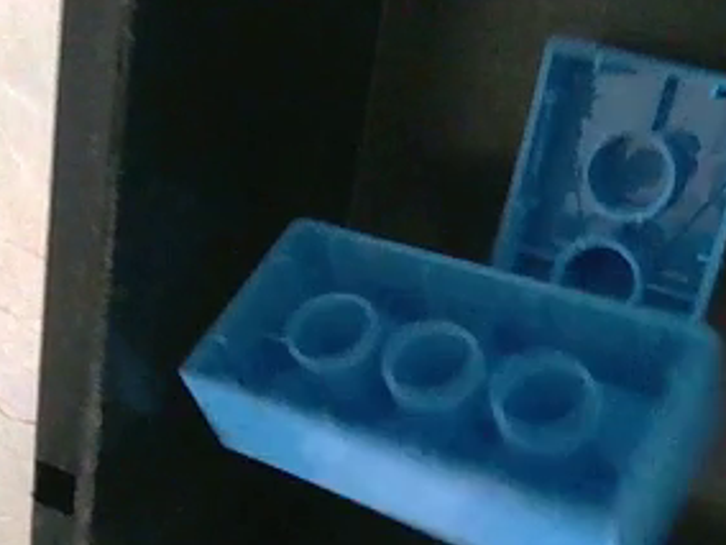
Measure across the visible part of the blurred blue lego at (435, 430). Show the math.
Real span ≈ 3.5 cm
Edge pixels: (397, 518), (505, 272)
Apparent span = √((505 - 397)² + (518 - 272)²) = 269 px
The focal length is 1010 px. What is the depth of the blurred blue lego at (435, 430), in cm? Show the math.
Distance = focal length × real span / apparent span = 1010 × 3.5 / 269 = 13.1 cm
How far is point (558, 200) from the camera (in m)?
0.149
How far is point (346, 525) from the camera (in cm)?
19.5
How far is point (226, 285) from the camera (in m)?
0.150
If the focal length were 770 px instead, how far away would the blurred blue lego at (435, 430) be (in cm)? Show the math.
Distance = focal length × real span / apparent span = 770 × 3.5 / 269 = 10.0 cm
